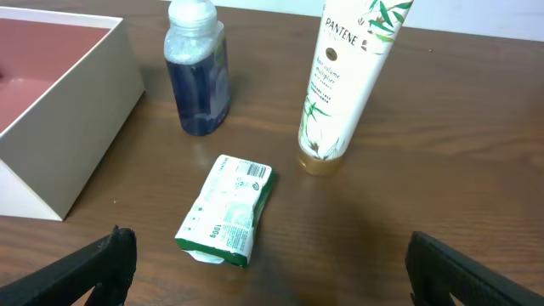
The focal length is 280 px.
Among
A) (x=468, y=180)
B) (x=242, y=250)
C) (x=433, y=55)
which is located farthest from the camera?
(x=433, y=55)

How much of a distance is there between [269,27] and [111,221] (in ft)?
1.346

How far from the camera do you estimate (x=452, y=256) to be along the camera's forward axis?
0.073 m

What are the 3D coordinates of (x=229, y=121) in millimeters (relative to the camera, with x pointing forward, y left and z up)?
(323, 46, 35)

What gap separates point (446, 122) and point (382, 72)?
122mm

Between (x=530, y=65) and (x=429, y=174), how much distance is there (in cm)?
36.3

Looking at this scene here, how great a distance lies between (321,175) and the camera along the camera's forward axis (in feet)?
0.907

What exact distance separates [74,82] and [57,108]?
28mm

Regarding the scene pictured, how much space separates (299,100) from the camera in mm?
357

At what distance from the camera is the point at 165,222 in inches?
9.21

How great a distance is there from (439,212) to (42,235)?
344mm

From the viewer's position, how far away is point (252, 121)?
325mm

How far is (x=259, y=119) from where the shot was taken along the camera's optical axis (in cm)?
32.8

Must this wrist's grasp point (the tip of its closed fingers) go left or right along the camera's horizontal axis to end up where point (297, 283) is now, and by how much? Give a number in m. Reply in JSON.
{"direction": "right", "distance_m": 0.021}

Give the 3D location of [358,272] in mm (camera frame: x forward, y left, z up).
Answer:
(215, -70, -95)

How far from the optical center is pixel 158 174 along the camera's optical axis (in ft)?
0.873

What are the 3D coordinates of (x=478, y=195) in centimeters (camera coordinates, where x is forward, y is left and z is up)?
(27.2, -20.8, -4.3)

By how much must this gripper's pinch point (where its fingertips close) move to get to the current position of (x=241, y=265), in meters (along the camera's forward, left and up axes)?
(0.106, 0.020, -0.048)

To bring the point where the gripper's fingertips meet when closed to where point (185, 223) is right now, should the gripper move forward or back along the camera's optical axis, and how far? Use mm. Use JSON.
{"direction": "forward", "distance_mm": 108}

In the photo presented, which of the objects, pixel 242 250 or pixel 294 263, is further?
pixel 294 263

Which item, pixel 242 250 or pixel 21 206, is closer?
pixel 242 250

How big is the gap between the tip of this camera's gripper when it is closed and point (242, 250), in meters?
0.104

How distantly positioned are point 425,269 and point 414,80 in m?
0.391

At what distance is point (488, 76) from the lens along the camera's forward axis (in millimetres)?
428

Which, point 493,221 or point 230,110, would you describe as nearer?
point 493,221

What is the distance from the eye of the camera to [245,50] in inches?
17.15

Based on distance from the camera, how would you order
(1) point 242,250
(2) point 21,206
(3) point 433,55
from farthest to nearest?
(3) point 433,55, (2) point 21,206, (1) point 242,250
